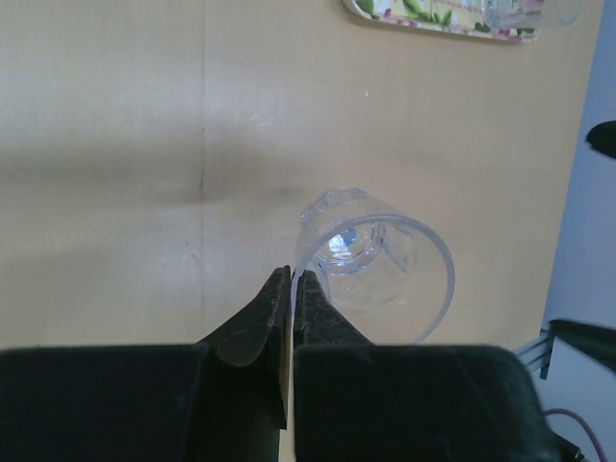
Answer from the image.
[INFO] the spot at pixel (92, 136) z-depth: 8.0 in
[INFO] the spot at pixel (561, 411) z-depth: 26.0 in
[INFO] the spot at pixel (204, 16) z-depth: 8.8 in
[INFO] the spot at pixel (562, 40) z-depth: 19.3 in
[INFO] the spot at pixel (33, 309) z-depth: 8.0 in
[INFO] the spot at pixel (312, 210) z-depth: 11.9 in
